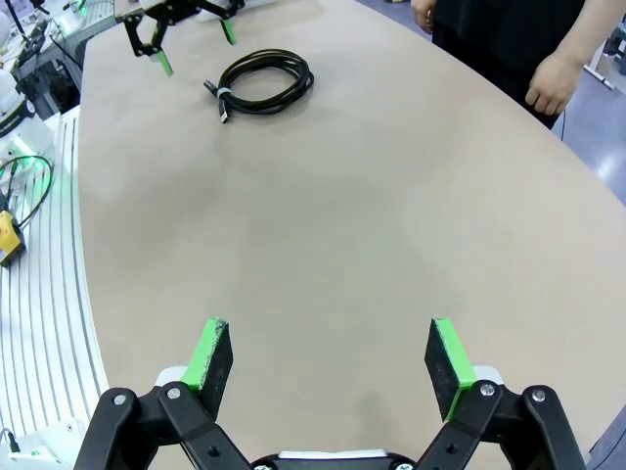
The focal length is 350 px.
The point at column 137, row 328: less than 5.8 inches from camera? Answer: no
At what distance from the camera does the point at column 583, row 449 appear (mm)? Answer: 202 millimetres
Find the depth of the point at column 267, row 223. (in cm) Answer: 34.3 centimetres
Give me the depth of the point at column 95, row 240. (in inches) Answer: 13.8 inches
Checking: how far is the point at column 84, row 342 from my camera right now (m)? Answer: 0.437 metres
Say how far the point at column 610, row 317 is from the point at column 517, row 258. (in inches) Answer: 4.9 inches
